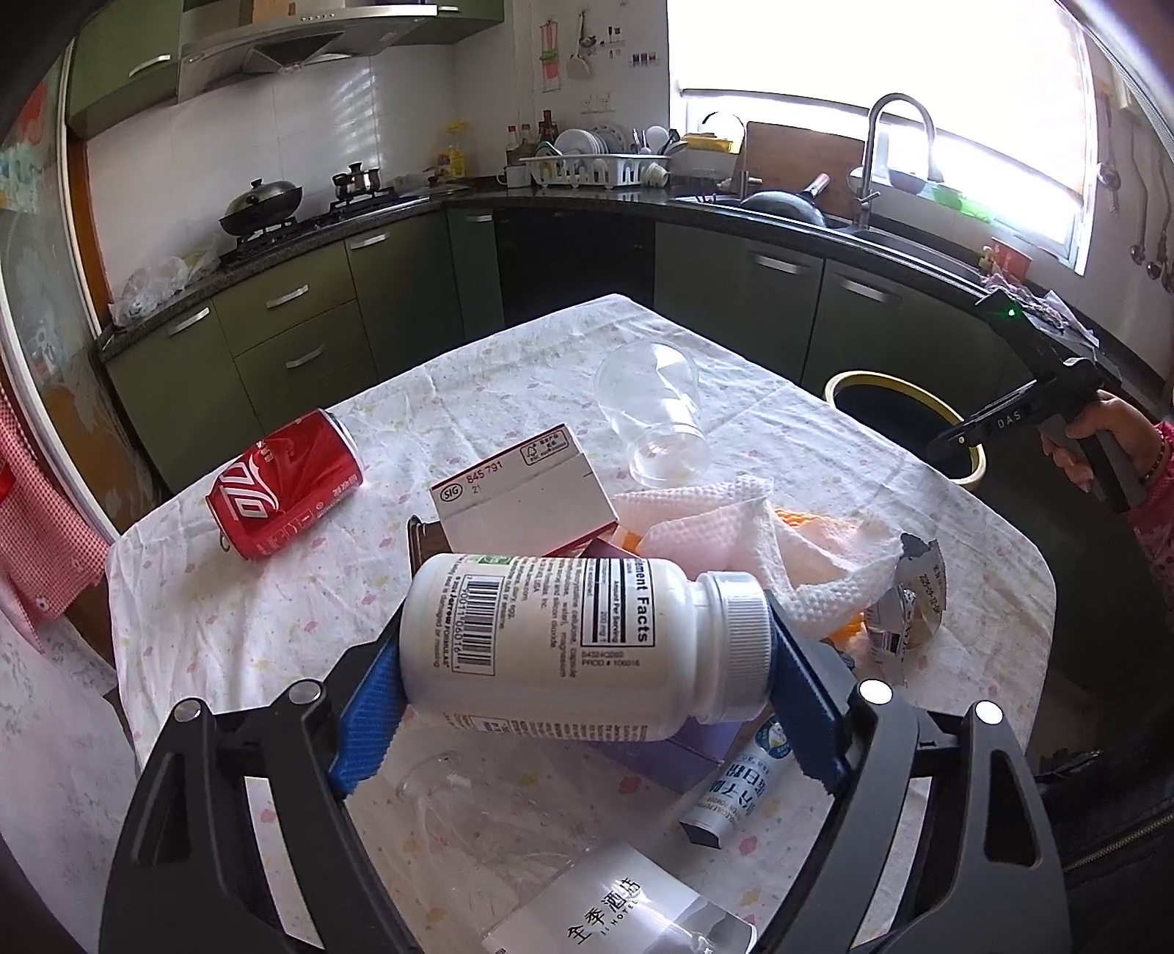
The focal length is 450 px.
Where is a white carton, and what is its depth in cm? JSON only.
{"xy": [522, 492], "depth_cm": 14.2}
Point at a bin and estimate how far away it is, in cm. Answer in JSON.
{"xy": [910, 401], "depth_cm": 50.7}
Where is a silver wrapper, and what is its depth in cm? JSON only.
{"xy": [907, 610], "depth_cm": 17.3}
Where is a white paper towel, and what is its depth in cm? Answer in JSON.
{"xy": [727, 536], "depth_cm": 19.4}
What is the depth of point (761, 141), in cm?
101.7
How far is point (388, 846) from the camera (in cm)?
13.6
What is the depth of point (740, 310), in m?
0.90
